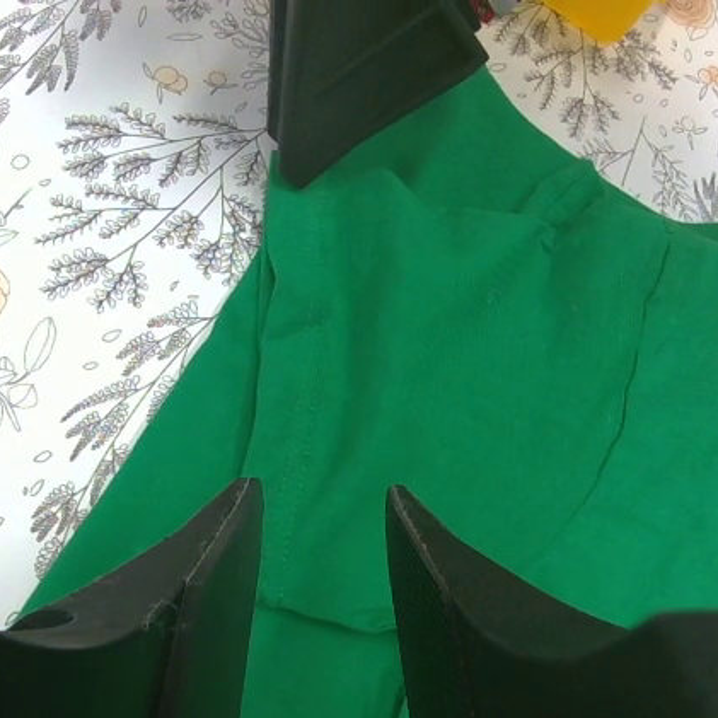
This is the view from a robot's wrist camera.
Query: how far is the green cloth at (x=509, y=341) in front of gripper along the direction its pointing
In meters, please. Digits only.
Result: 0.106
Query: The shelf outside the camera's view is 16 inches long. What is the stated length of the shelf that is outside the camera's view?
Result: The shelf is 16 inches long.
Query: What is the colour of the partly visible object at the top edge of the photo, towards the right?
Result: Yellow
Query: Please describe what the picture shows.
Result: The picture shows a piece of green fabric lying on a white surface with a botanical pattern, with dark gripper fingers at the bottom and another dark, angular device at the top.
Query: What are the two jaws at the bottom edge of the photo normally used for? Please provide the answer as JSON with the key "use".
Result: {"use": "grasping and holding objects"}
